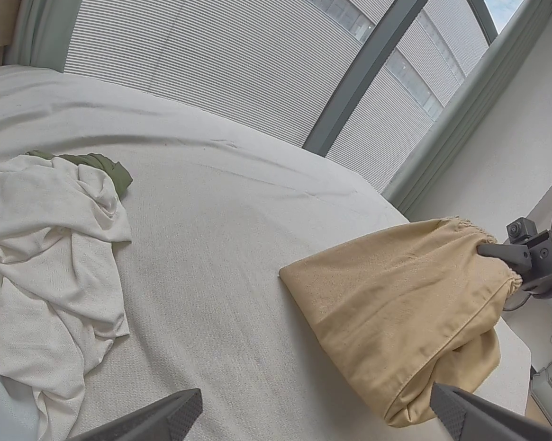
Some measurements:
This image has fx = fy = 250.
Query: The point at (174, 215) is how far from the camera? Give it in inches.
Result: ~13.5 in.
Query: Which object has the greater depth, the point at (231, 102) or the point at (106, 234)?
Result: The point at (231, 102).
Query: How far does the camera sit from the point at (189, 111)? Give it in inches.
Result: ~35.7 in.
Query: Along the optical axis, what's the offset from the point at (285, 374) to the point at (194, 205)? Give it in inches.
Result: ~6.9 in.
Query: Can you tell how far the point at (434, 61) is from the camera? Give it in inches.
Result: ~50.4 in.
